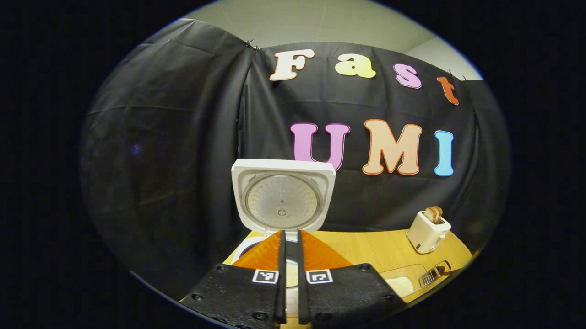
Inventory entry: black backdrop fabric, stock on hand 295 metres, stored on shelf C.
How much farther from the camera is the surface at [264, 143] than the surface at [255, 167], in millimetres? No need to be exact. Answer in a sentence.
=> Relative to the camera, the surface at [264, 143] is deeper than the surface at [255, 167] by 448 millimeters.
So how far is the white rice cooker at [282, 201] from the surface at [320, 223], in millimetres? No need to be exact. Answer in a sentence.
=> The 3D distance between the white rice cooker at [282, 201] and the surface at [320, 223] comes to 124 millimeters.
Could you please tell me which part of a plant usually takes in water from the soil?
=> The roots usually take in water from the soil.
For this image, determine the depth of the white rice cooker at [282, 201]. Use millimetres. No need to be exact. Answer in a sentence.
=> The image puts the white rice cooker at [282, 201] at a depth of 325 millimeters.
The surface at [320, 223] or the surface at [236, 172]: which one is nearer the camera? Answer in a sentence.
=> Between the surface at [320, 223] and the surface at [236, 172], the lens is nearest to the surface at [236, 172].
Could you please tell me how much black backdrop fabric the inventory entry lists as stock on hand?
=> The entry lists 295 metres of black backdrop fabric.
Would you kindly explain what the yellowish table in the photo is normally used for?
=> A table is normally used for holding things on its flat top while people work or eat.
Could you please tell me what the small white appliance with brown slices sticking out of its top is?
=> It is a toaster.
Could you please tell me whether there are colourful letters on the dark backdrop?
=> Yes, there are.
